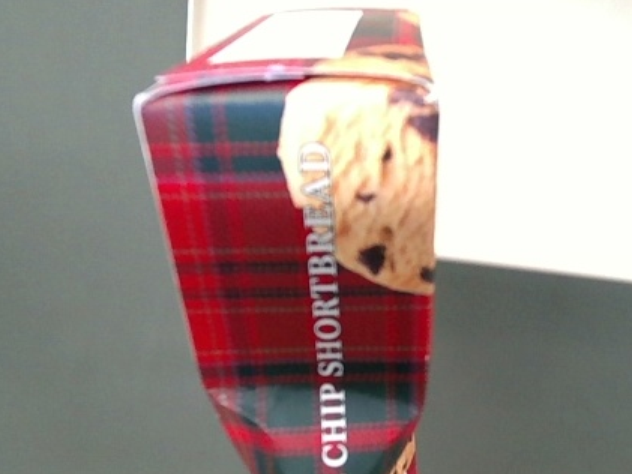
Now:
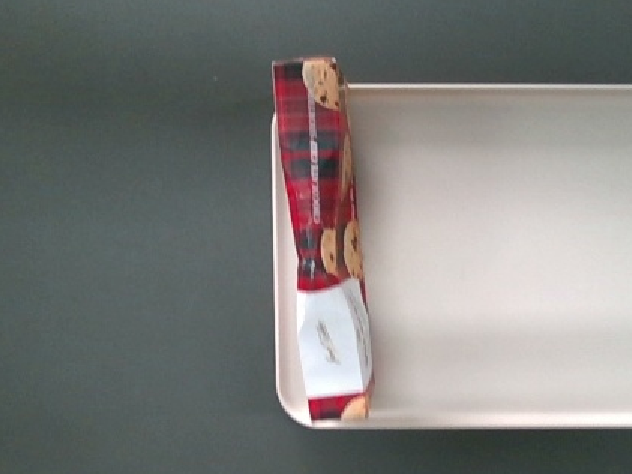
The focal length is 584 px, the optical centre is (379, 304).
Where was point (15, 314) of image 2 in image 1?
out of view
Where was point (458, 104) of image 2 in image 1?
out of view
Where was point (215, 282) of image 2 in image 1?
out of view
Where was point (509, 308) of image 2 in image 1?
[459, 55]
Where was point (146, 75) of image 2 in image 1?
out of view
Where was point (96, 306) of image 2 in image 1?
out of view
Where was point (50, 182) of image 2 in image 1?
out of view
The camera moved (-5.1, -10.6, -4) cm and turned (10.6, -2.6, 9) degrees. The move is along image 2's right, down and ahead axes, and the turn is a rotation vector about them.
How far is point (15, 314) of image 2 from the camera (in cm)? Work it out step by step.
Match in image 1: out of view, so can't triangulate
Depth ≈ 46.4 cm
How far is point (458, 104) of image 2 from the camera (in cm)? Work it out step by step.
Match in image 1: out of view, so can't triangulate
Depth ≈ 44.5 cm
